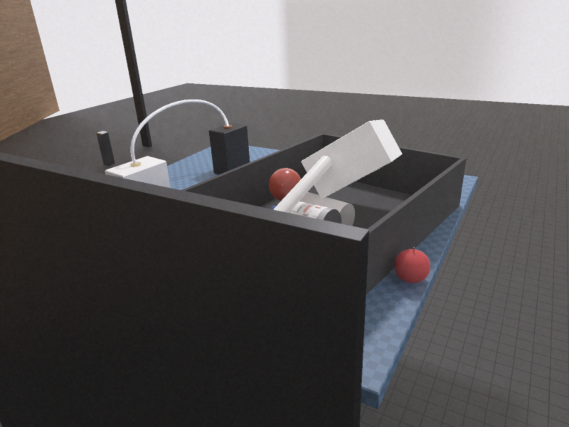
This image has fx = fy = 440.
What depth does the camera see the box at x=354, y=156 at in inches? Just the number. 34.8
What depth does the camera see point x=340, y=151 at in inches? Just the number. 35.1
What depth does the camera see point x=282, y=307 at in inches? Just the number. 16.1
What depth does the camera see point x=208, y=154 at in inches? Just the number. 58.3
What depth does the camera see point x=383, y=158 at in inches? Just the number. 34.0
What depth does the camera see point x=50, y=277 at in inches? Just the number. 24.5
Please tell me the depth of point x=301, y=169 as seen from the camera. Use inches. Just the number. 46.4
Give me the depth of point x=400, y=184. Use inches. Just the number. 43.9
